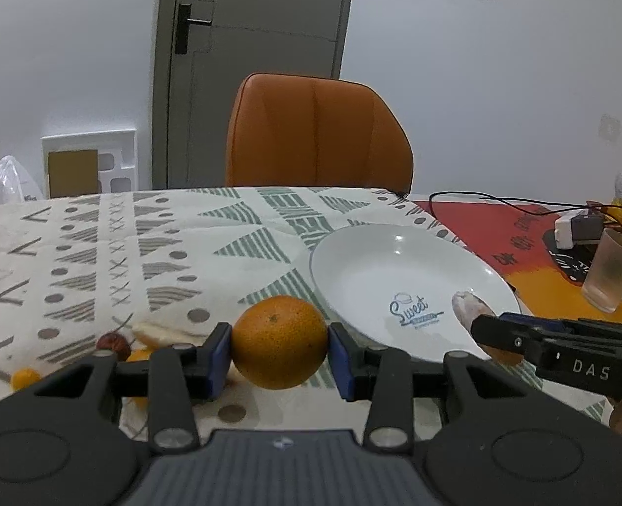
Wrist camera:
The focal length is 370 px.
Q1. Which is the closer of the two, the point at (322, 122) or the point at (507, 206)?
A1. Looks like the point at (507, 206).

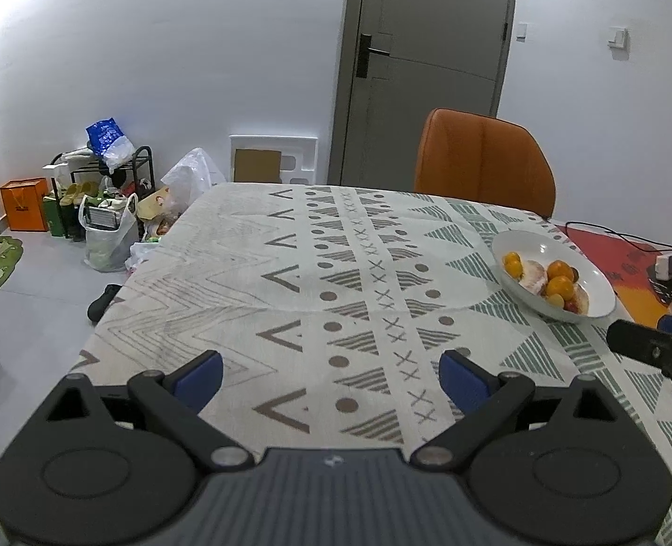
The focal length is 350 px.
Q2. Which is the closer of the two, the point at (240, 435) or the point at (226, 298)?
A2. Looks like the point at (240, 435).

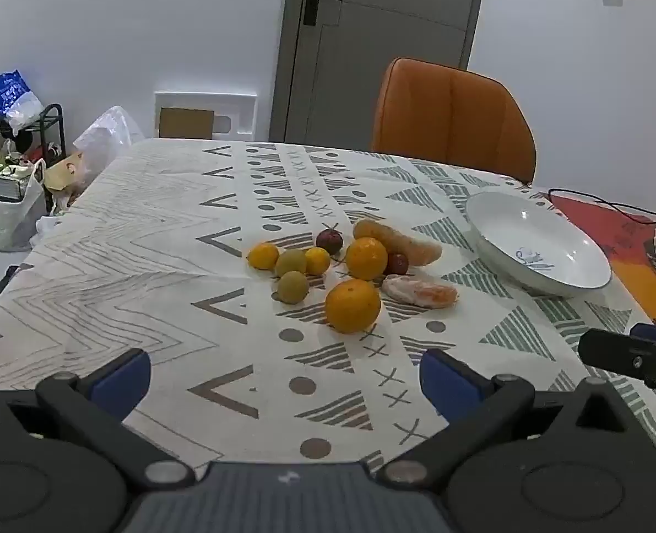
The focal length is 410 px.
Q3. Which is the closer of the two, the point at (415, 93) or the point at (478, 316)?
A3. Looks like the point at (478, 316).

